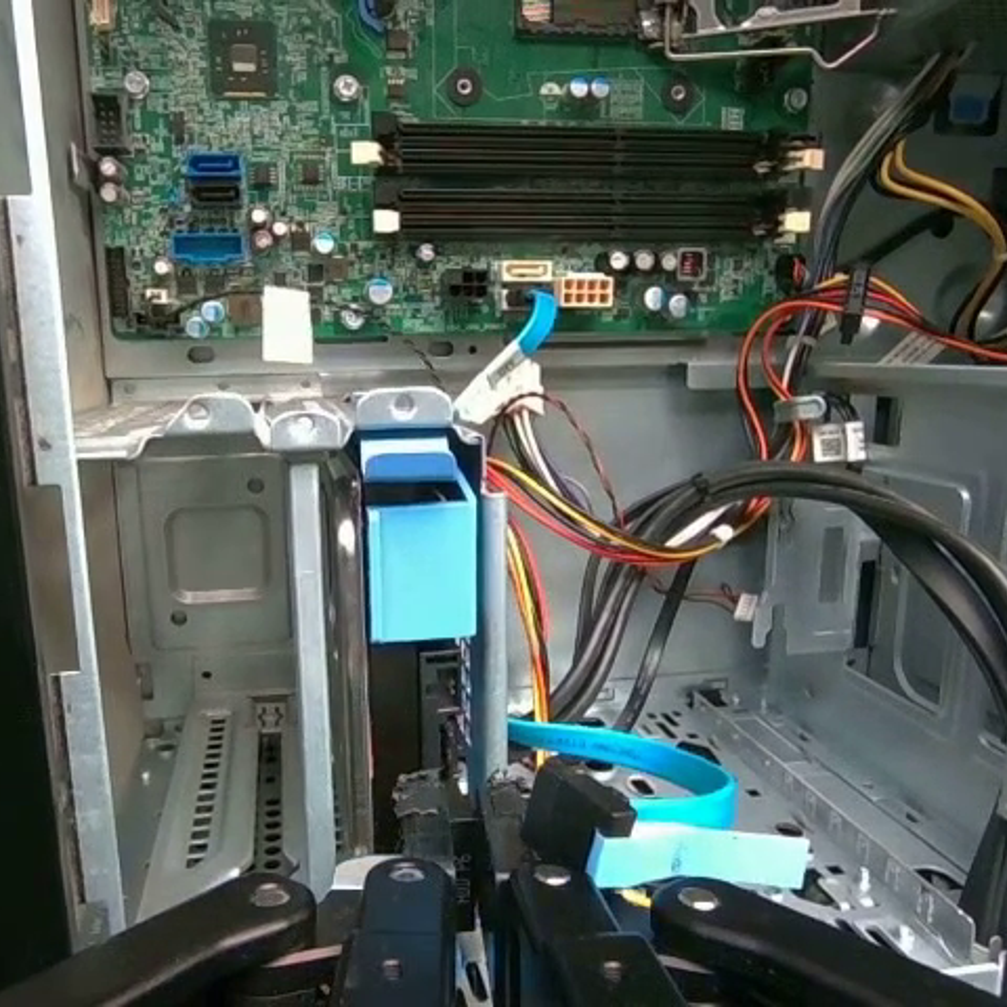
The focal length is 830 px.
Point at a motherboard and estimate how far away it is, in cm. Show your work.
Location: (418, 162)
Opposite edges: (93, 169), (806, 169)
Size in pixels = 806 − 93 = 713 px
Physical size ≈ 23.9 cm
Depth = focal length × physical size / size in pixels = 830 × 23.9 / 713 = 27.8 cm
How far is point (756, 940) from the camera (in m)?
0.095
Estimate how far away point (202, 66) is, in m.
0.264
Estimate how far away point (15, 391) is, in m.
0.129
